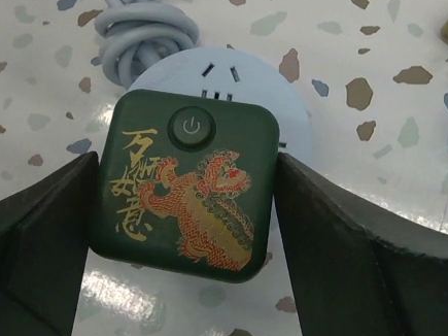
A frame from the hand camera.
Operator: From the round pale blue socket @ x=263, y=83, how far is the plug @ x=184, y=181? In cm, please.
Robot: 8.8
Operator: Before I do anything, I need to know how wide the plug @ x=184, y=181 is. In cm, please.
Robot: 5.7
